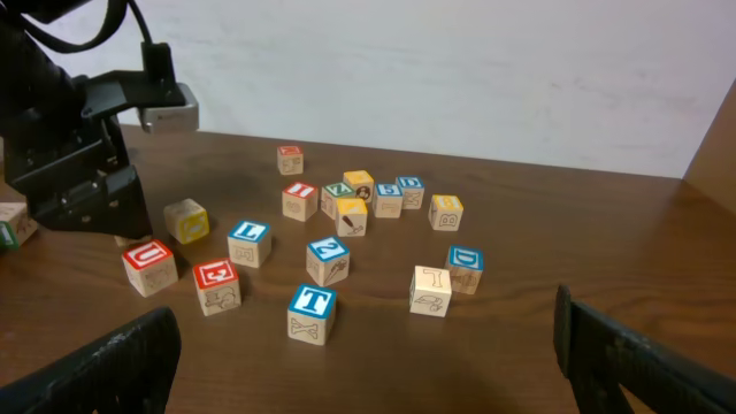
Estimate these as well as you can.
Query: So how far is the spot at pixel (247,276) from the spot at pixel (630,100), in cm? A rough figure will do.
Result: 63 cm
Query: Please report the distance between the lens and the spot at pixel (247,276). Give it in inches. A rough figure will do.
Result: 13 in
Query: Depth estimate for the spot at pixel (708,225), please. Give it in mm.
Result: 518 mm
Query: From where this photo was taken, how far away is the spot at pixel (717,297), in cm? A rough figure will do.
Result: 39 cm
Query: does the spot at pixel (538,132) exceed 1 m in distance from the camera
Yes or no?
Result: no
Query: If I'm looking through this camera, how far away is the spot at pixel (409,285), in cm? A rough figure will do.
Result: 35 cm
